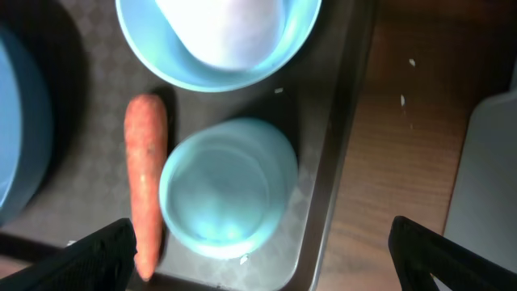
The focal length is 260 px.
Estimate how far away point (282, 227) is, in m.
0.194
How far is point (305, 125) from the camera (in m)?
0.189
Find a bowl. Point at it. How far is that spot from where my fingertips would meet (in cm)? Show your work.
Where the fingertips would meet: at (255, 240), depth: about 9.5 cm
Bowl: at (229, 179), depth: about 11.1 cm
Forward = object depth - fingertip depth = 11.1 - 9.5 = 1.6 cm
Right of the fingertips: about -1.1 cm
Down from the fingertips: about -2.0 cm
Total distance = sqrt(forward^2 + right^2 + down^2) = sqrt(1.6^2 + (-1.1)^2 + (-2.0)^2) = 2.8 cm
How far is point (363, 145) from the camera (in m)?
0.187
